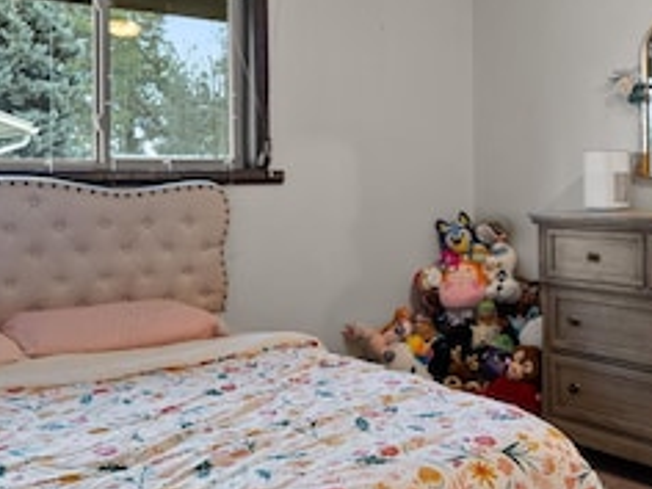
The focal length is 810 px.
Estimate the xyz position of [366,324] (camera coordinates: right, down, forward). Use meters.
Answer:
(0.23, 0.39, 4.16)

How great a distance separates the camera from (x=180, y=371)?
2751 mm

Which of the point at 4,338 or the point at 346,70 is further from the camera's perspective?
the point at 346,70

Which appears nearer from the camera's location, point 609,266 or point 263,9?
point 609,266

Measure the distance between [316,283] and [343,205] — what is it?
40cm

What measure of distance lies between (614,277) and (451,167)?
147 centimetres

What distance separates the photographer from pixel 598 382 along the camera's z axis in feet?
10.6

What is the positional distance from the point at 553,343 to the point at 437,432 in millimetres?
1709

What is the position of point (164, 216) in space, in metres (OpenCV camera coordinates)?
(-0.63, -0.13, 3.52)

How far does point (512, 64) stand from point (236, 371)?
2356mm

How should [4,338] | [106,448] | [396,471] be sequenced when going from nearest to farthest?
[396,471], [106,448], [4,338]

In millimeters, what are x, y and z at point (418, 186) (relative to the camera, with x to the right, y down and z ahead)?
(508, -314, 4293)

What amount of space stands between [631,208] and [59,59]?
252 cm

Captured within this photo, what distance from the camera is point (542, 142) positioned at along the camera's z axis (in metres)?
4.01

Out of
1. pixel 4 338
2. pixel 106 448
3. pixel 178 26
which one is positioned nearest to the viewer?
pixel 106 448

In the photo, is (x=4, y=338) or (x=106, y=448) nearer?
(x=106, y=448)

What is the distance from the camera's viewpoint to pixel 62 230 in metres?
3.33

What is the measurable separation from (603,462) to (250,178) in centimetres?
199

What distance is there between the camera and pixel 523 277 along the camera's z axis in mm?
4211

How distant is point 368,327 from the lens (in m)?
4.09

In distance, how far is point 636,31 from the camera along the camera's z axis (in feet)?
11.4

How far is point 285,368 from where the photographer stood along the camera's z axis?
2681 millimetres

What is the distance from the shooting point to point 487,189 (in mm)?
4372
